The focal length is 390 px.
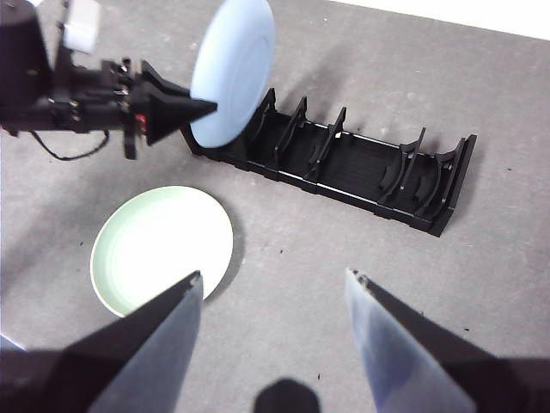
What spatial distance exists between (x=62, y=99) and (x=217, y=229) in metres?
0.267

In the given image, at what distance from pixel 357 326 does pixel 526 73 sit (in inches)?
26.78

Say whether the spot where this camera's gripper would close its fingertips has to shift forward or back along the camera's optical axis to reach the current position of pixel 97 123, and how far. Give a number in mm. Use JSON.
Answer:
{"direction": "forward", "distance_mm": 255}

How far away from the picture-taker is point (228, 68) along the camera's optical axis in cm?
41.6

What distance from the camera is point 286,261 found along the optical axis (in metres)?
0.532

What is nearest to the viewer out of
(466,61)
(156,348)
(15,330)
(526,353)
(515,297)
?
(156,348)

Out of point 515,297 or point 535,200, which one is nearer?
point 515,297

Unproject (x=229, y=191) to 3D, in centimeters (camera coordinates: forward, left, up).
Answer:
(59.6, 8.0, 2.1)

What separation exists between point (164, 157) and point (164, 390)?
583 mm

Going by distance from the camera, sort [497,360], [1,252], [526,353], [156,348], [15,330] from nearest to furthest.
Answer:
[497,360] < [156,348] < [526,353] < [15,330] < [1,252]

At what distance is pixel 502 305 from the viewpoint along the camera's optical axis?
1.550ft

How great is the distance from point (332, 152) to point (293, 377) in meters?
0.322

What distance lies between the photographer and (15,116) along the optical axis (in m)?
0.361

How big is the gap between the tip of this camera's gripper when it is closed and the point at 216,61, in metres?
0.332

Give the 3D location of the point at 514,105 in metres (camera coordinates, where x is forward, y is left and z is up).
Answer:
(0.606, -0.362, 0.155)

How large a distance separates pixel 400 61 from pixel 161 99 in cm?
45.6

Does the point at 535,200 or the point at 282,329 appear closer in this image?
the point at 282,329

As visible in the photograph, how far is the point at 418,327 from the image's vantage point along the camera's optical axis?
93mm

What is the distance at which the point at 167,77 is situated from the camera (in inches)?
28.62

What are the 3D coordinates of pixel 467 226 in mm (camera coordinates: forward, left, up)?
(525, -250, -29)

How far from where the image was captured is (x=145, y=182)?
0.622m

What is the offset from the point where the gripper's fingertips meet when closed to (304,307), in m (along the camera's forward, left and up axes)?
(0.365, -0.029, -0.106)

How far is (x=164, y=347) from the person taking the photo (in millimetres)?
94

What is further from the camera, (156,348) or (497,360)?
(156,348)

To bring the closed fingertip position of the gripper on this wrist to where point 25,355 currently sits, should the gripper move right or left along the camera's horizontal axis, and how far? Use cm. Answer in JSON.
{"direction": "left", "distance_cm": 3.7}

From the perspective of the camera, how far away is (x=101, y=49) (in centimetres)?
78.2
